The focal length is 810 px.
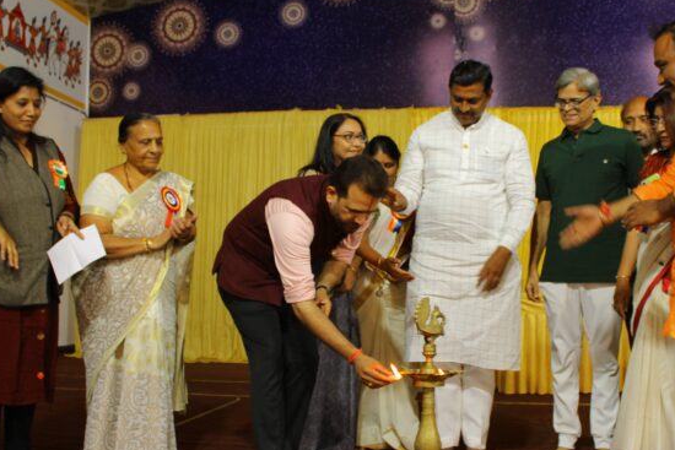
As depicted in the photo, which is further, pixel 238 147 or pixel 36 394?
pixel 238 147

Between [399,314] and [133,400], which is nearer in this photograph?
[133,400]

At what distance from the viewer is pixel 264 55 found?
321 inches

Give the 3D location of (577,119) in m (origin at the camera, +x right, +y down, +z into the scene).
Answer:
(1.06, -0.47, 3.55)

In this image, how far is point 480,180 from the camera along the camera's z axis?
3.40 m

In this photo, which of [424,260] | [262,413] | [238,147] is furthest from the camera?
[238,147]

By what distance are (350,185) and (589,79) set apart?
59.4 inches

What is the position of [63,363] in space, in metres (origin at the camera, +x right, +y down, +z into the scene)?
(-2.48, 1.26, 7.49)

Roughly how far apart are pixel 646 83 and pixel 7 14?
18.5 feet

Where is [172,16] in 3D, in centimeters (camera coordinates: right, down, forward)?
(-168, -213, 845)

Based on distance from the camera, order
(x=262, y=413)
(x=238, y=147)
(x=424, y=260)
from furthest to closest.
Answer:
(x=238, y=147)
(x=424, y=260)
(x=262, y=413)

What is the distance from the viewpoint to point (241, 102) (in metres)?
8.22

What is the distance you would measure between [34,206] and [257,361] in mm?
988

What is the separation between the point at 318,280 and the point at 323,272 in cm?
4

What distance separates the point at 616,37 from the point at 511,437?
4.41 m

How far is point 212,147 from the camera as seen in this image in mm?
8052

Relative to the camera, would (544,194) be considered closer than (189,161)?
Yes

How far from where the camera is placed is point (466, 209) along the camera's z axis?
11.0ft

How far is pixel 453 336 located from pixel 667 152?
114cm

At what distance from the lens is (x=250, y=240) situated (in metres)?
2.88

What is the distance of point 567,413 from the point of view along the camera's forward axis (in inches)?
135

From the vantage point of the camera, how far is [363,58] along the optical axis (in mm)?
7880

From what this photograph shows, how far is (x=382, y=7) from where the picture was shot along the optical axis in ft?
25.9
